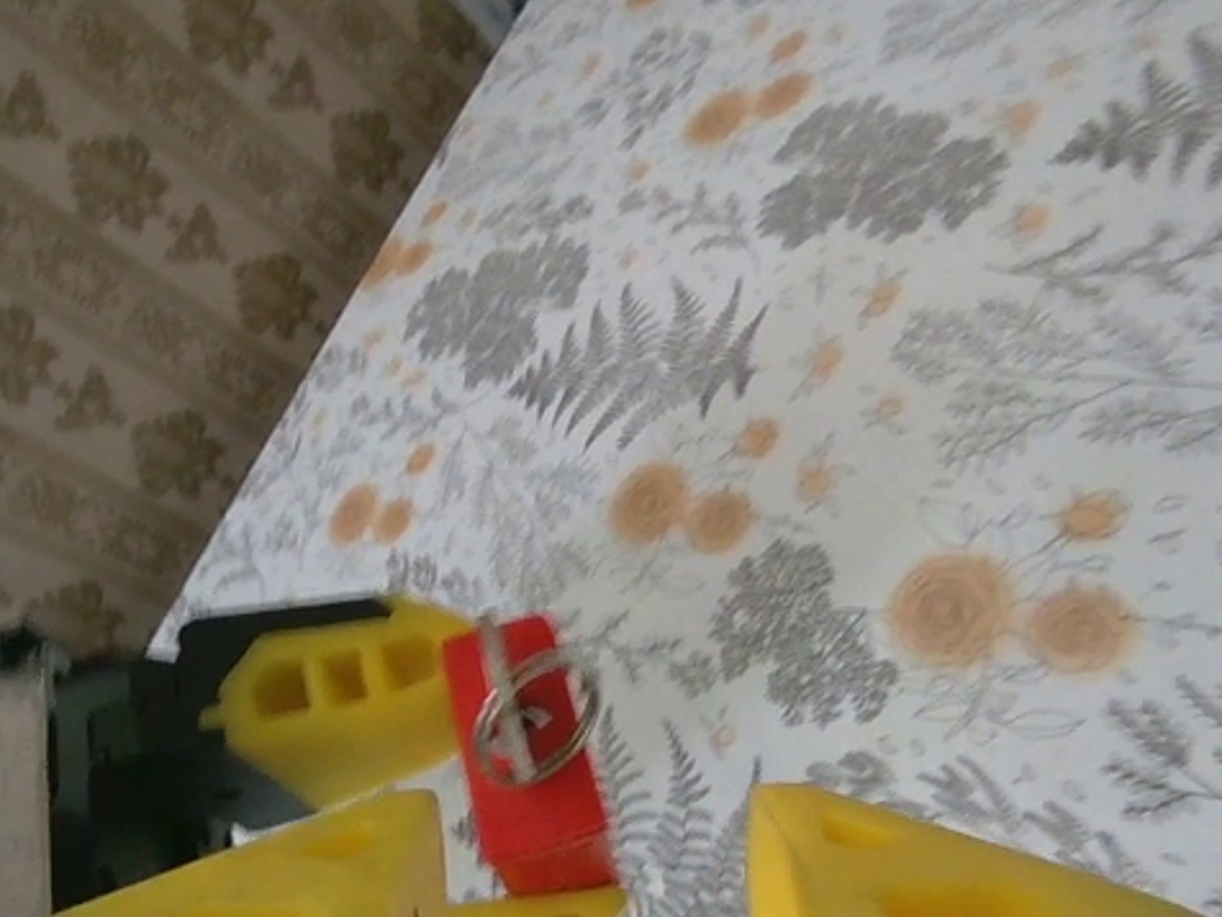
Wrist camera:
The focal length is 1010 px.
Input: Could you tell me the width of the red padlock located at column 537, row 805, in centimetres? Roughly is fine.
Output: 2 cm.
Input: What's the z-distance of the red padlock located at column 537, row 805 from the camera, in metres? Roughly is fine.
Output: 0.16 m.
